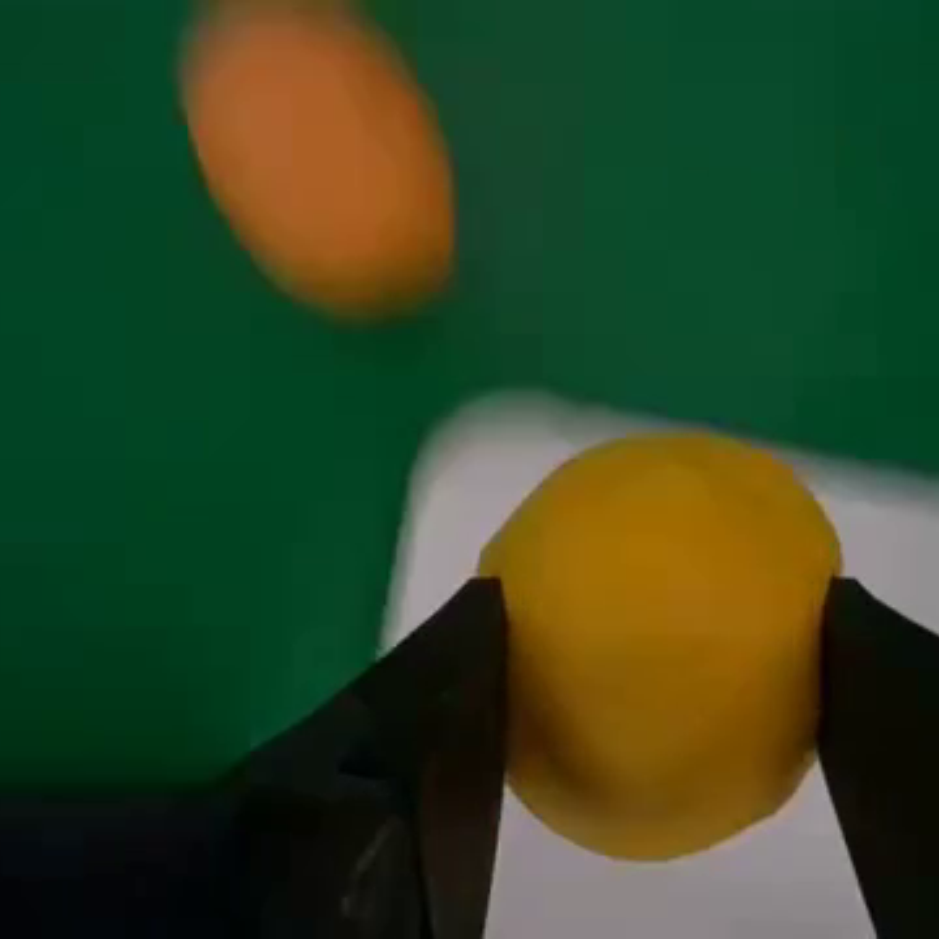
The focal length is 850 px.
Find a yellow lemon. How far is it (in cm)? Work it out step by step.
Location: (663, 556)
Opposite edges: (642, 436), (700, 849)
Span in the image = √((700 - 642)² + (849 - 436)²) = 417 px
Actual span ≈ 5.2 cm
Depth = focal length · actual span / span in the image = 850 · 5.2 / 417 = 10.6 cm
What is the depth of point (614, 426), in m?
0.289
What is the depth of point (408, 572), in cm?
27.9
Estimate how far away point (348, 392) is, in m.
0.268
